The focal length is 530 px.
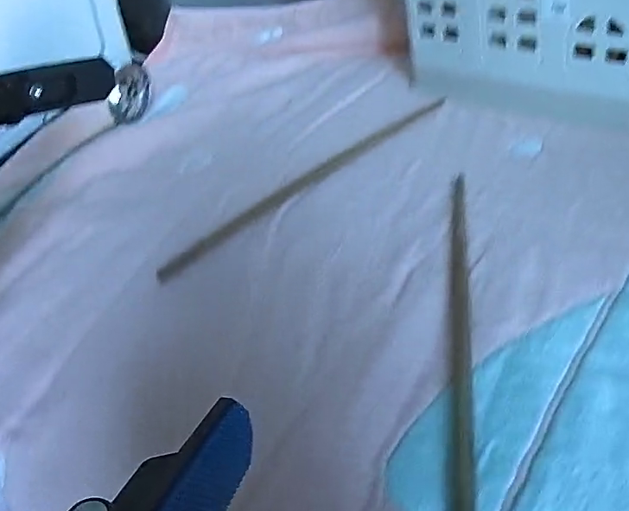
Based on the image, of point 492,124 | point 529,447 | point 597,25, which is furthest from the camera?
point 492,124

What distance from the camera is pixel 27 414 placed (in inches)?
9.08

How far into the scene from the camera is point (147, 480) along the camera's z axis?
0.084 m

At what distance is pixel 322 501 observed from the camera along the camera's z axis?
0.168 metres

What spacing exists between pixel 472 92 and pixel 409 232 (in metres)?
0.160

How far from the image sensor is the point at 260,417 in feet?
0.663

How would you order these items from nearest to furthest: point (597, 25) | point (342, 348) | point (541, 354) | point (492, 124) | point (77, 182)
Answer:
point (541, 354), point (342, 348), point (597, 25), point (492, 124), point (77, 182)

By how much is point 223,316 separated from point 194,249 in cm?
6.4

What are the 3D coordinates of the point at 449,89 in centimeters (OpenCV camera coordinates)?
(9.9, -12.7, 38.1)

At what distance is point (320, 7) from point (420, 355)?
44.2 cm

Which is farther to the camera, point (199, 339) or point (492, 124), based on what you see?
point (492, 124)

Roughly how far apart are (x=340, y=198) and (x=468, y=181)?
75 millimetres

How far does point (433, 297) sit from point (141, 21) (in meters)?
0.659

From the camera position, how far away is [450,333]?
0.211 m

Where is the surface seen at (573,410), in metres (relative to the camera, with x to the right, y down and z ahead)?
(0.090, 0.056, 0.168)

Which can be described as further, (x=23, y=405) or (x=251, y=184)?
(x=251, y=184)

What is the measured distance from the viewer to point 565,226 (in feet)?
0.801

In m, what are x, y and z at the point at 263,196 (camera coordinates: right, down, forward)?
(-0.032, -0.036, 0.328)

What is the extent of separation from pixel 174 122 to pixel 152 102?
0.078 metres

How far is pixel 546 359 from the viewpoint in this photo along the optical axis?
18.8cm

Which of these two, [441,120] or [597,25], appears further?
[441,120]

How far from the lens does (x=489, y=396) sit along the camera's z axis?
18.3 centimetres

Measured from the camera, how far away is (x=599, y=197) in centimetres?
25.7
